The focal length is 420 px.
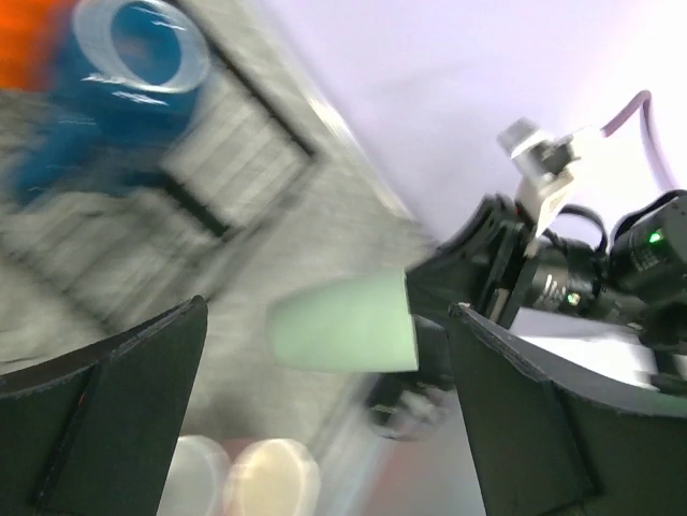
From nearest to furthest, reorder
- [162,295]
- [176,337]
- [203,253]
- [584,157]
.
1. [176,337]
2. [584,157]
3. [162,295]
4. [203,253]

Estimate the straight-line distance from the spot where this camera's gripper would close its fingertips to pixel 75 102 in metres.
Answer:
0.15

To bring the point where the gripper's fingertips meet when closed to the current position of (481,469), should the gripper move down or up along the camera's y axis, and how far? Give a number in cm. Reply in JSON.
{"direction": "down", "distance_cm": 3.9}

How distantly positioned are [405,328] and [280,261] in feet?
1.10

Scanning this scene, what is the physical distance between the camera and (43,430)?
67 millimetres

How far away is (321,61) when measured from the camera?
741 millimetres

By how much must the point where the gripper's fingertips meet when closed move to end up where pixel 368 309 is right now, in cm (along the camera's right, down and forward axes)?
(2.4, 1.5, 13.9)

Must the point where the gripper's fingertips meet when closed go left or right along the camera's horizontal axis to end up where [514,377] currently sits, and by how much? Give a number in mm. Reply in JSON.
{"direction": "right", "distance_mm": 45}

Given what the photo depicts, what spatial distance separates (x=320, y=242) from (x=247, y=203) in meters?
0.13

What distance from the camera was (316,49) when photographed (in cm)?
73.3

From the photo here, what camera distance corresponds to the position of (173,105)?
0.20 metres

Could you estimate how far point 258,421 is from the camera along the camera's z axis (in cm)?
49.9

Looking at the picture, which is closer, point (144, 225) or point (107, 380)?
point (107, 380)

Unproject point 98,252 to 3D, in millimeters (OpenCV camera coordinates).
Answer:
(-255, -9, 436)

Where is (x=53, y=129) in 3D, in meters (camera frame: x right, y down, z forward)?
(-0.134, -0.061, 0.193)

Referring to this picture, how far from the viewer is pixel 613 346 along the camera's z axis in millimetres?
342

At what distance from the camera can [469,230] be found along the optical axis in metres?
0.33

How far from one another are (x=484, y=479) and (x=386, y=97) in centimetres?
70.1

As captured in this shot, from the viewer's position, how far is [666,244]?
0.25m

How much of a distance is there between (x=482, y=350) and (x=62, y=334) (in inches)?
16.07

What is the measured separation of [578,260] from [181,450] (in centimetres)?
35.3

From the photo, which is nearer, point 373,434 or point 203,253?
point 203,253

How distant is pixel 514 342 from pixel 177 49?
0.632ft

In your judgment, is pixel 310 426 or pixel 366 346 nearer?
pixel 366 346

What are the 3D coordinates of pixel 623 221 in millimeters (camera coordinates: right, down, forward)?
(215, -30, 318)

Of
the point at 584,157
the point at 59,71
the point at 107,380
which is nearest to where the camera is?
the point at 107,380

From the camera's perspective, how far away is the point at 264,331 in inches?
21.21
